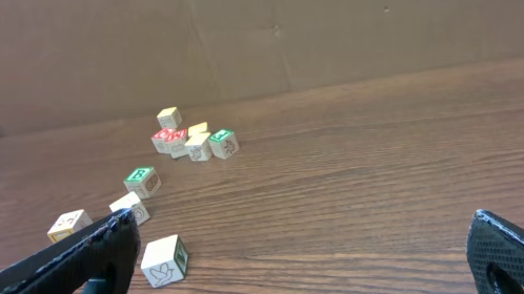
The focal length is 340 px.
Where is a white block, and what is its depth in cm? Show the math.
Pixel: (167, 256)
Opposite edges: (141, 268), (187, 254)
Size in the image = √((187 − 141)² + (268 − 254)²) = 48 px
Actual size ≈ 4.2 cm
Depth = focal length × actual size ÷ size in the image = 340 × 4.2 ÷ 48 = 29.8 cm
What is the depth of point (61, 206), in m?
0.48
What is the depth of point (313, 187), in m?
0.39
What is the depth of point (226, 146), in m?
0.49
